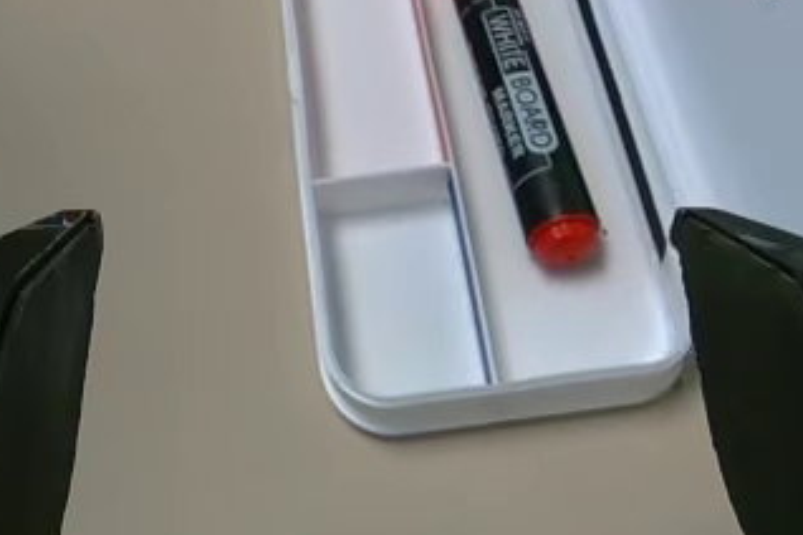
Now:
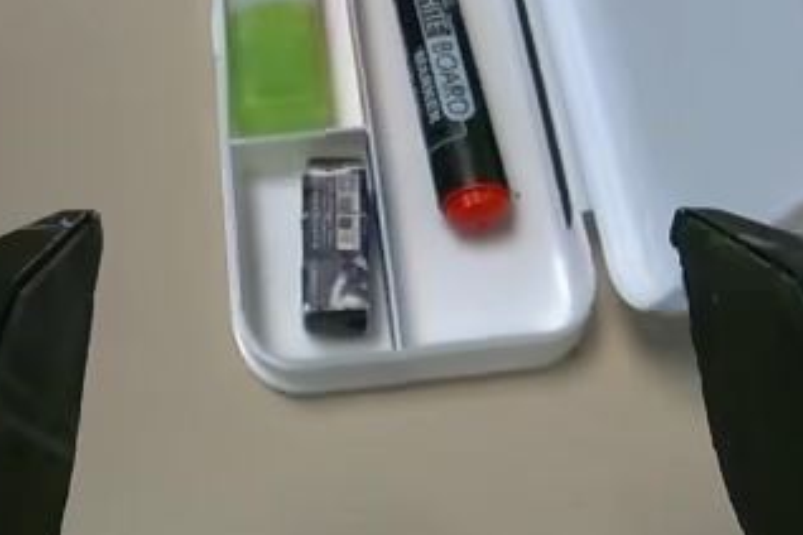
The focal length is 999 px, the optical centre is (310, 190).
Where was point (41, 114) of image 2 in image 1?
[119, 166]
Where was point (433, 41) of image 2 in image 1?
[511, 77]
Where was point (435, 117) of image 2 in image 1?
[518, 151]
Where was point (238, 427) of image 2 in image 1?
[333, 472]
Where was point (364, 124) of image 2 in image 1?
[445, 161]
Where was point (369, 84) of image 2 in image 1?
[448, 123]
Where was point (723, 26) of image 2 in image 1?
out of view
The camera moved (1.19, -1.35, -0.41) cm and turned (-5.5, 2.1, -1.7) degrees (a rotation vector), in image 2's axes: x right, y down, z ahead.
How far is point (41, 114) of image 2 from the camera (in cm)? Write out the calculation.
Same point in image 1: (119, 166)
Lens distortion: small
Without the rotation = (119, 166) rotated by (5.5, -2.1, 1.7) degrees = (81, 63)
Parallax in y = 63 - 114 = -51 px
Pixels from centre = 63 - 190 = -127 px
Depth = (focal length * move down - pixels from centre * move ahead) / parallax = (999 * (-1.35) - (-127) * (-0.41)) / (-51) = (-1348.65 - 52.07) / (-51) = -1400.72 / (-51) = 27.5 cm
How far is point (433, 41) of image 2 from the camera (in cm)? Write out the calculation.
Same point in image 1: (511, 77)
Lens distortion: small
Without the rotation = (511, 77) rotated by (5.5, -2.1, 1.7) degrees = (481, -15)
Parallax in y = -15 - 41 = -56 px
Pixels from centre = -15 - 190 = -205 px
Depth = (focal length * move down - pixels from centre * move ahead) / parallax = (999 * (-1.35) - (-205) * (-0.41)) / (-56) = (-1348.65 - 84.05) / (-56) = -1432.7 / (-56) = 25.6 cm
